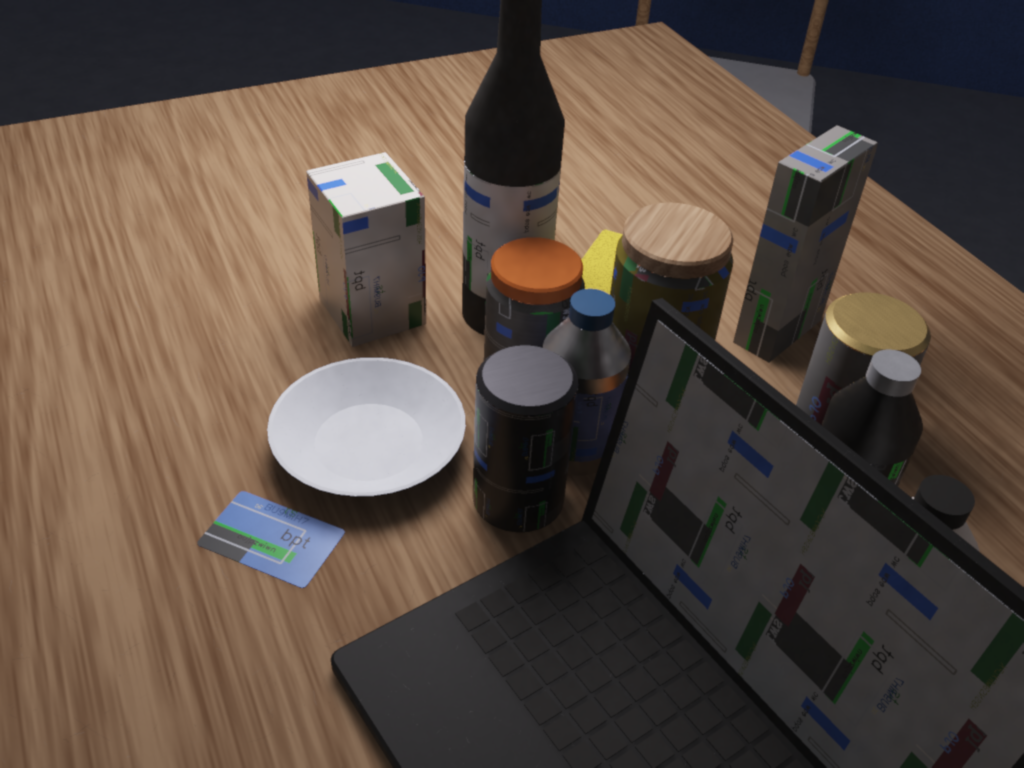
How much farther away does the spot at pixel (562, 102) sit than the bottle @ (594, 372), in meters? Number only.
0.501
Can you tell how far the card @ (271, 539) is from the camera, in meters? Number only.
0.695
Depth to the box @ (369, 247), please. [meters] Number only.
0.792
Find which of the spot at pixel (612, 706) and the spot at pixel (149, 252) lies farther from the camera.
spot at pixel (149, 252)
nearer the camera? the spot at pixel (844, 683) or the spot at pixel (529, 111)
spot at pixel (844, 683)
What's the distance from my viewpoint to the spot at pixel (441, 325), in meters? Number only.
0.875
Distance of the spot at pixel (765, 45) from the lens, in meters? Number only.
3.412
